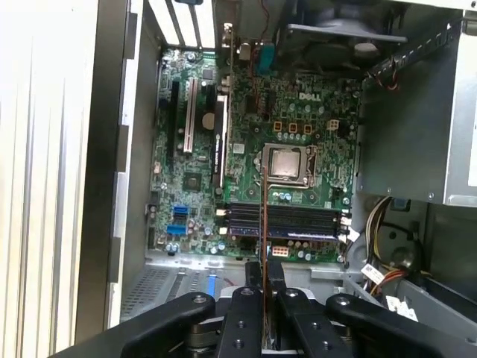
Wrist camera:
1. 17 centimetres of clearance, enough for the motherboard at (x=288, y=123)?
no
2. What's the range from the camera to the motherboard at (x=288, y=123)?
14.1 inches
